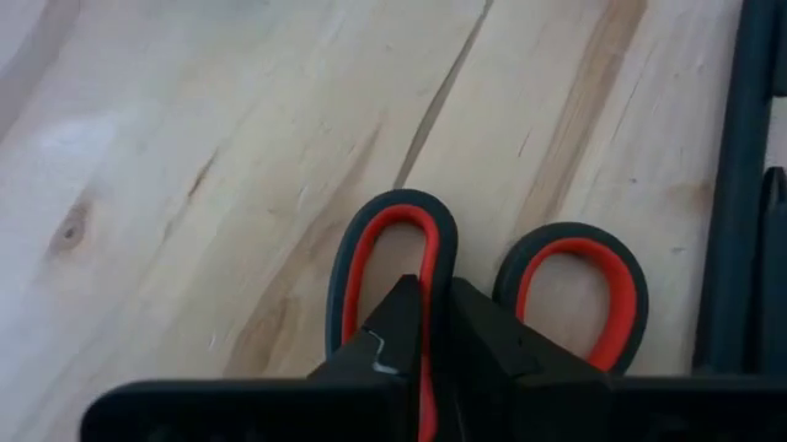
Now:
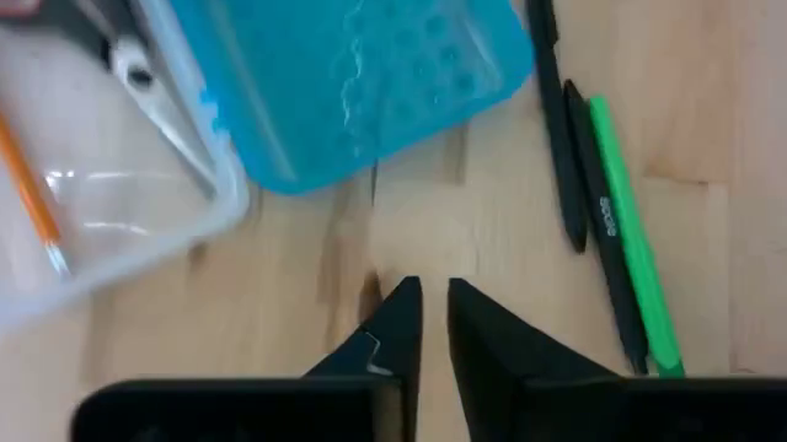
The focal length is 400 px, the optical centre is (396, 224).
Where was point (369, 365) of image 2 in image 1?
on the gripper
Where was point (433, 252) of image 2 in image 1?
hidden
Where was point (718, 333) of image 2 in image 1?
out of view
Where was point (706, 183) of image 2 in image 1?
out of view
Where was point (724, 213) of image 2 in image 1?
out of view
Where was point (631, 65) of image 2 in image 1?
out of view
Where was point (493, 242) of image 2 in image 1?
hidden
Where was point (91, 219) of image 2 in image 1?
out of view
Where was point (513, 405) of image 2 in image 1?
on the gripper
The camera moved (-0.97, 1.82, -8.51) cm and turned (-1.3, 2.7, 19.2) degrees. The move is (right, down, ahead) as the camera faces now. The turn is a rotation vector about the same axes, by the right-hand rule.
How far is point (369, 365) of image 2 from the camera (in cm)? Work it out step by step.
In image 1: it moves with the camera, so can't triangulate
Depth by eye ≈ 6.1 cm
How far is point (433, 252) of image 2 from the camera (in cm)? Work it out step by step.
In image 1: hidden, so can't triangulate
Depth by eye ≈ 19.4 cm
